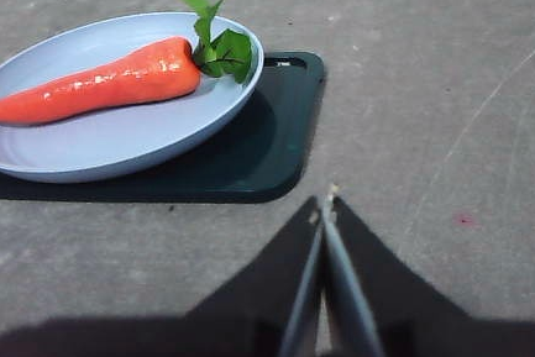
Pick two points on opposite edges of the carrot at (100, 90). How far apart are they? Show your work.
Real size ≈ 12.9 cm
Endpoints: (4, 123), (192, 60)
Apparent size = sqrt((192 - 4)^2 + (123 - 60)^2) = 198 px
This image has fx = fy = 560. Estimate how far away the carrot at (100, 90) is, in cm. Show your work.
Depth = focal length * real size / apparent size = 560 * 12.9 / 198 = 36.5 cm
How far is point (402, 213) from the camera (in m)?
0.299
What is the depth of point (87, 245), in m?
0.300
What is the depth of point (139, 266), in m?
0.285
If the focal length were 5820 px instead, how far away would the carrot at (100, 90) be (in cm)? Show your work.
Depth = focal length * real size / apparent size = 5820 * 12.9 / 198 = 379.2 cm
